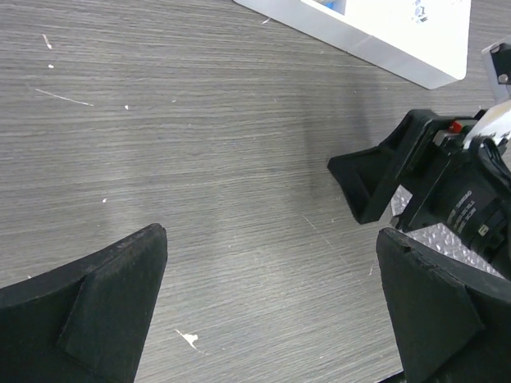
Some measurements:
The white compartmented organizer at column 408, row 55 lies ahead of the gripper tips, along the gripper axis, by 9.9 inches.
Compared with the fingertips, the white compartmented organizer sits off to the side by 5.4 inches to the right.
